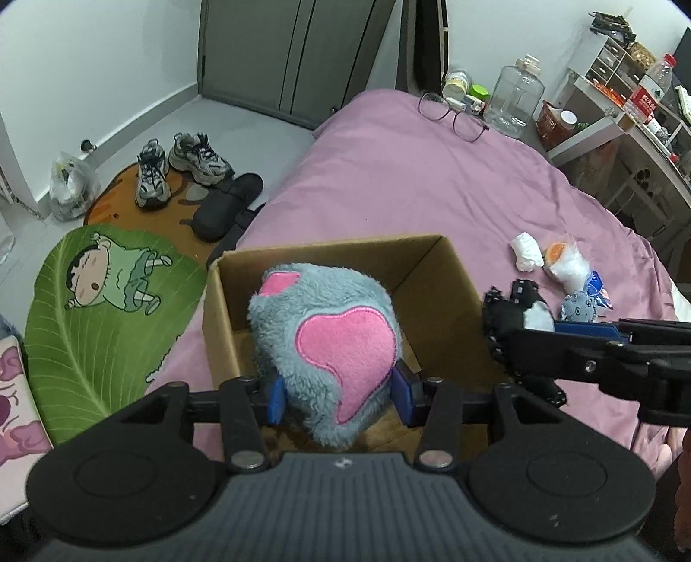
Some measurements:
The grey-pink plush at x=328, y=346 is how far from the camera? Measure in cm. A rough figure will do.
13 centimeters

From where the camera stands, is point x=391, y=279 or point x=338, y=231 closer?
point x=391, y=279

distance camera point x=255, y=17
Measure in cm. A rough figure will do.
89 centimeters

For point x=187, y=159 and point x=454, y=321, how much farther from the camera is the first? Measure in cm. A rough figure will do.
67 centimeters

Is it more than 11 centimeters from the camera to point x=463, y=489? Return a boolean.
false

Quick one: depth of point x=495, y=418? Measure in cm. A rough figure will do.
8 centimeters

